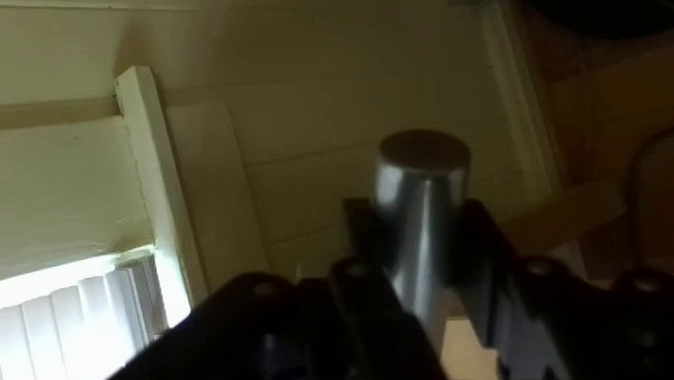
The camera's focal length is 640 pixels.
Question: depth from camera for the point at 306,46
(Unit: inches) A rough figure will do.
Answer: Looks like 28 in.

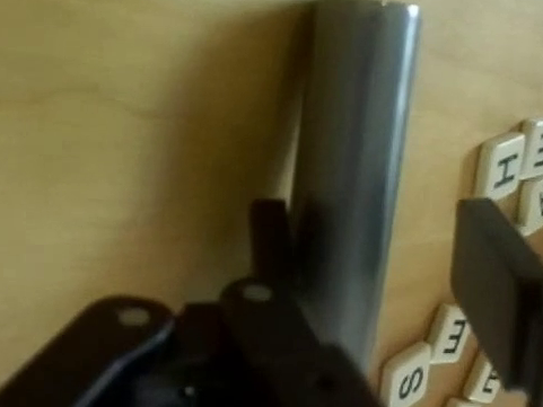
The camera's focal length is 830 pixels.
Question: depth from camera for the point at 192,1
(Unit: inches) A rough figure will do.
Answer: Looks like 6 in.

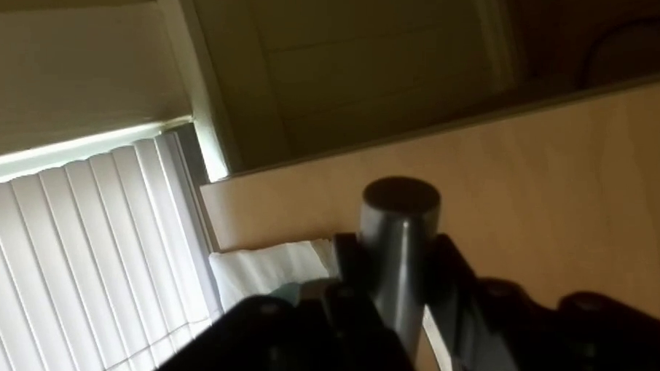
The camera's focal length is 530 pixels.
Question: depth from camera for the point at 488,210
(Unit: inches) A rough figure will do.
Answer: Looks like 12 in.

